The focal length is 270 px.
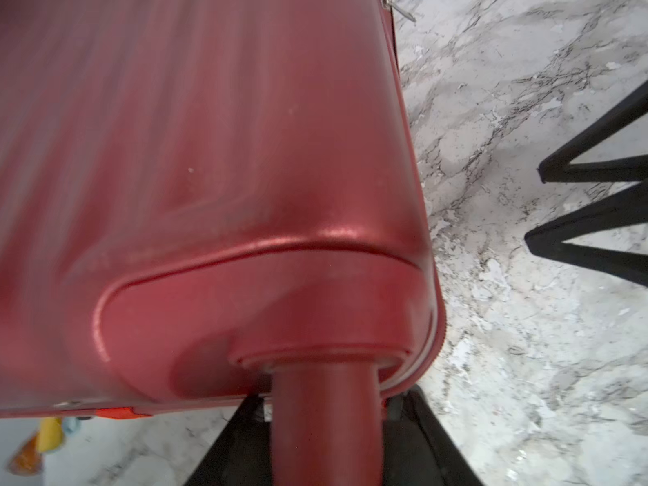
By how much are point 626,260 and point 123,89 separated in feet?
0.728

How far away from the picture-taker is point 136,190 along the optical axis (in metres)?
0.067

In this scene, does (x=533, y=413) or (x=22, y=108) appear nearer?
(x=22, y=108)

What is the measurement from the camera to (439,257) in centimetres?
30.2

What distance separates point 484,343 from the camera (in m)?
0.268

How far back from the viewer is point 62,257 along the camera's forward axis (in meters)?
0.066

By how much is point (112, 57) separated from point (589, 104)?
0.419m

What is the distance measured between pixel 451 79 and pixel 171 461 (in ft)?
1.764

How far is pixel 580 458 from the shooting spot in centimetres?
22.6

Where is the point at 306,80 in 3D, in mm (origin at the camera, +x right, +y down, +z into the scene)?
(-4, -38, 68)

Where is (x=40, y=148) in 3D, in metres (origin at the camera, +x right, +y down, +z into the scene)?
(-0.086, -0.027, 0.083)

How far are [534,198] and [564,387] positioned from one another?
17.1cm

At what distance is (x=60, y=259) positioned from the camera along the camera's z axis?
0.066 m

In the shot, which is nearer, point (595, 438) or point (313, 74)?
point (313, 74)

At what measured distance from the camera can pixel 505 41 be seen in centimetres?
34.9

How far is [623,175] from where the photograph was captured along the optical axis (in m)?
0.173

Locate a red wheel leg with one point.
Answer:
(324, 422)
